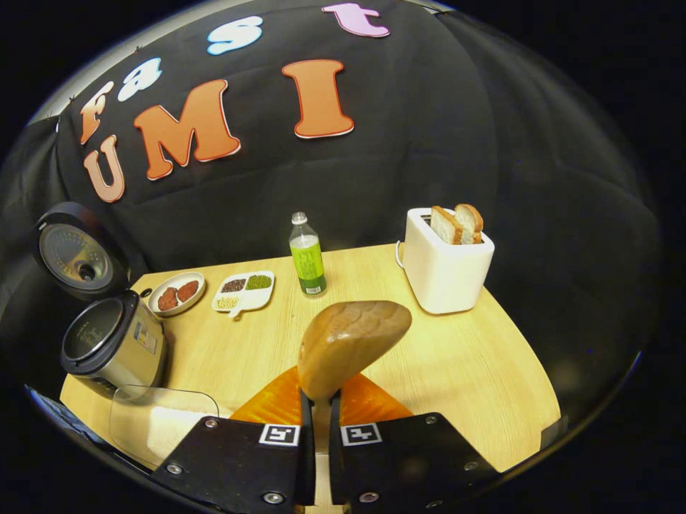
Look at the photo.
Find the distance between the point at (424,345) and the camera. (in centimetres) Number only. 34.4
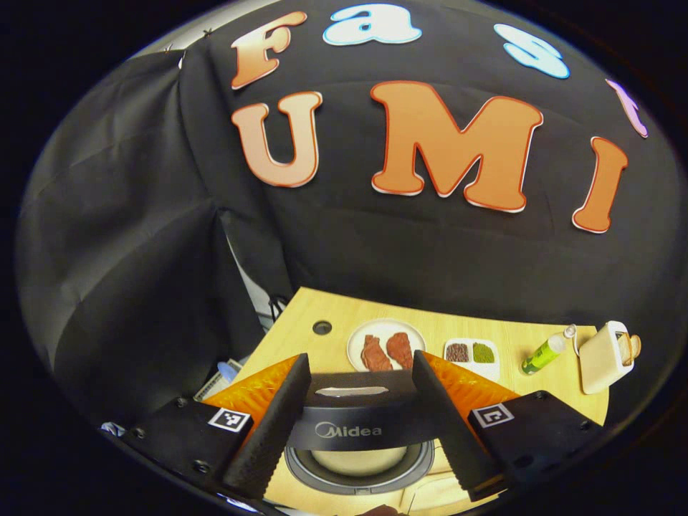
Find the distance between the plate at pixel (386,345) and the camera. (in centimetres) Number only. 55.7
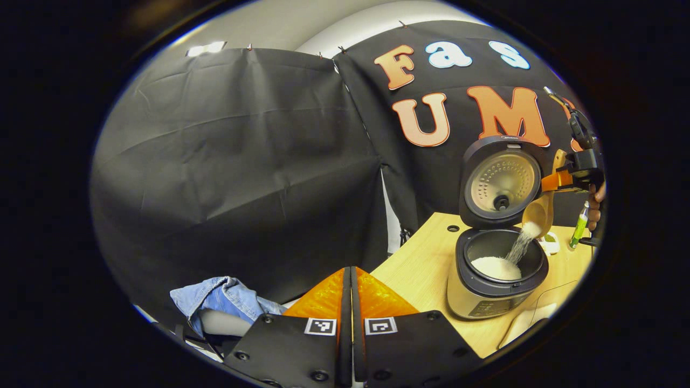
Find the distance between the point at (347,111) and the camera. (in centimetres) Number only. 99.3
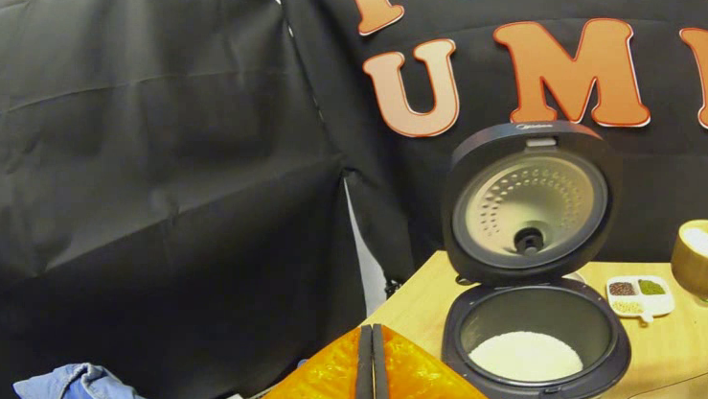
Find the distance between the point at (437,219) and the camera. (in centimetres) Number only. 101.8
